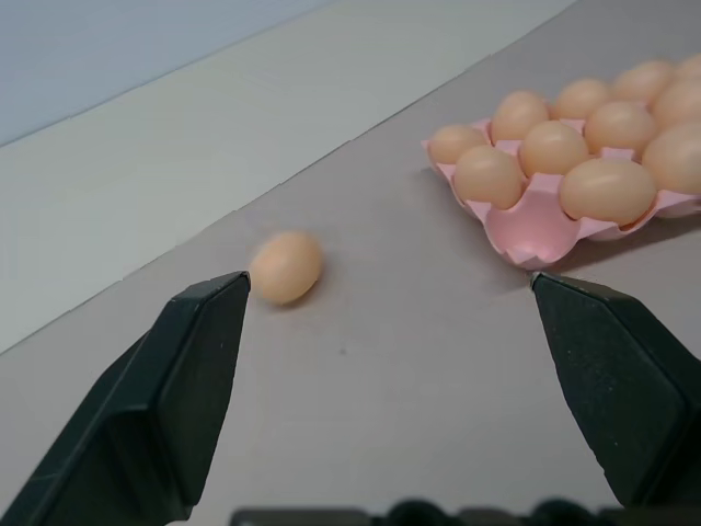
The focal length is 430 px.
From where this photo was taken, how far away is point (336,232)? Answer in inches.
11.3 inches
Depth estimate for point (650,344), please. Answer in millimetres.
68 millimetres
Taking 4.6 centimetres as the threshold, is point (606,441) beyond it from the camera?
yes
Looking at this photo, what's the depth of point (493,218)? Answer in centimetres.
24.5 centimetres
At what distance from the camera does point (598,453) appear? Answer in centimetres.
7.8 centimetres
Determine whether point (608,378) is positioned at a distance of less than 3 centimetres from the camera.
no
